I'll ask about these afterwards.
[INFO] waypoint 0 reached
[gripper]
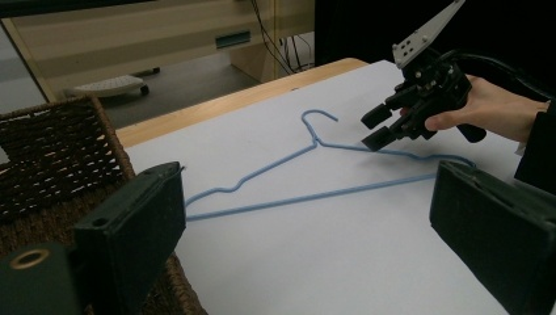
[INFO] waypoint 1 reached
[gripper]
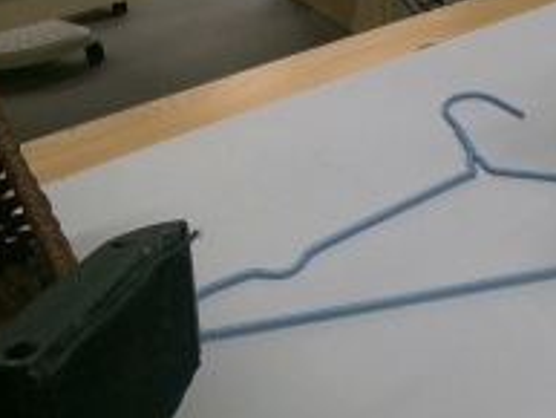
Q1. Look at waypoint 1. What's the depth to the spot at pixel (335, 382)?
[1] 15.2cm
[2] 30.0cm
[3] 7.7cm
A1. [2]

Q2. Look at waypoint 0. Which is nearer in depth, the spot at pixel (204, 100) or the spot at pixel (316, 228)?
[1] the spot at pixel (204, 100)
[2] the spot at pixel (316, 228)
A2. [2]

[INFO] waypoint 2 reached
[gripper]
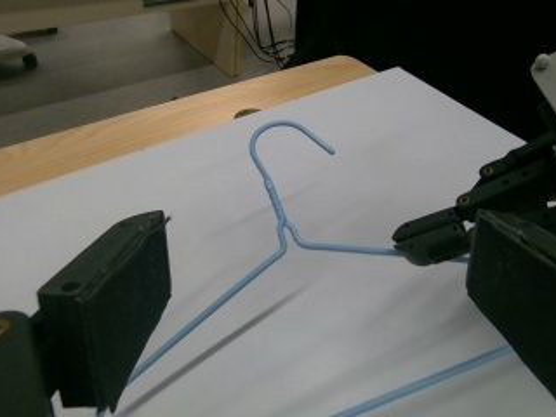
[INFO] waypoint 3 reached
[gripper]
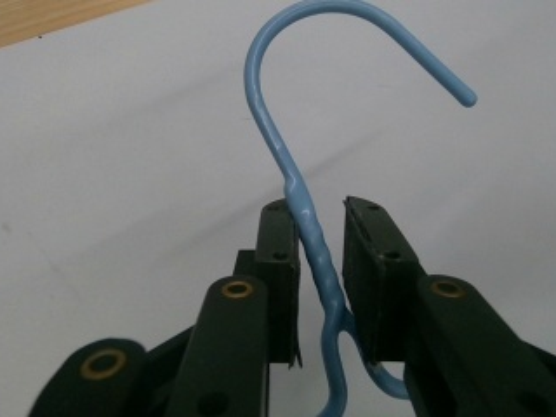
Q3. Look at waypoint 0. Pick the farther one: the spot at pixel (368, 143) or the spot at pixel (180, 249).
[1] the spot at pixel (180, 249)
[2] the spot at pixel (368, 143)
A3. [2]

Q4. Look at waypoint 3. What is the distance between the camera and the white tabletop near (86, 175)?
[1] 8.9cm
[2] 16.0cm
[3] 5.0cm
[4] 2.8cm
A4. [2]

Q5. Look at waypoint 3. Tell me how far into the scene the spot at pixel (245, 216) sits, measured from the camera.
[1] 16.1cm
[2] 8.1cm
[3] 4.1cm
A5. [1]

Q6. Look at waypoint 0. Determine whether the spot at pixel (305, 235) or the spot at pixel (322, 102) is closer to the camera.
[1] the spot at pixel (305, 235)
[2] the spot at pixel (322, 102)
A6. [1]

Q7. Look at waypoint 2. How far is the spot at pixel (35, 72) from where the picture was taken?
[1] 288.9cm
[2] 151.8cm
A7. [2]

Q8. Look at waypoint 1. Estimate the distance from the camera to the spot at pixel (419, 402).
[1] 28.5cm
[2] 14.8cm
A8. [1]

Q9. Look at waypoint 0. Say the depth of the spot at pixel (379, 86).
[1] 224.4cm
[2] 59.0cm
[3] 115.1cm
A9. [2]

